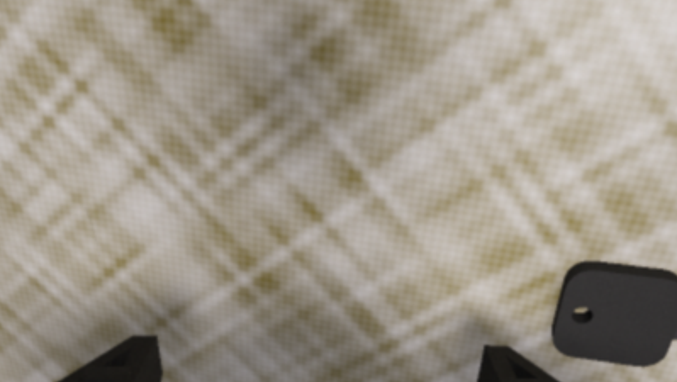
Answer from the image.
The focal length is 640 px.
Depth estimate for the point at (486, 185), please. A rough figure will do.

125 mm

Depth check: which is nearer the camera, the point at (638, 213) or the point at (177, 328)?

the point at (638, 213)

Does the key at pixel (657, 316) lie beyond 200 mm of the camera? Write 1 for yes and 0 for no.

0

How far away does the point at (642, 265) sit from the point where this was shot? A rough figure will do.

126 mm

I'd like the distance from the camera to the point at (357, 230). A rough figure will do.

135 mm

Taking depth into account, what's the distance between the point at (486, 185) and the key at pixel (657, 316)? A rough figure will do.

43 mm

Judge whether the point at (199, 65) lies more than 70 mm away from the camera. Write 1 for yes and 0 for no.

1

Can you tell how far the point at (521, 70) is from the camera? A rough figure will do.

113 mm

